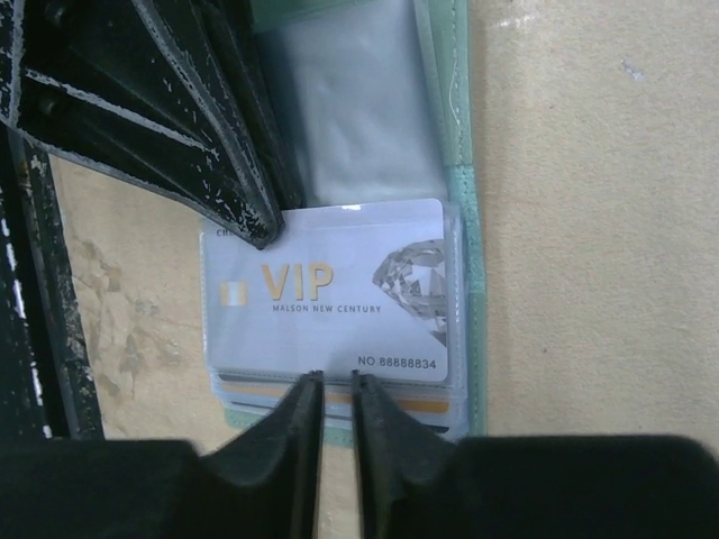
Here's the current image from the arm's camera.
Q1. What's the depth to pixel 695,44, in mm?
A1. 136

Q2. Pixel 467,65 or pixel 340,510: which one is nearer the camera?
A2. pixel 467,65

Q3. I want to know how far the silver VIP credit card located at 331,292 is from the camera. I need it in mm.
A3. 156

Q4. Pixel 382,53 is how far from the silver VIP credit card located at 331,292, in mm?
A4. 79

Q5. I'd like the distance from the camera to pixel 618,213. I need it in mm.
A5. 147

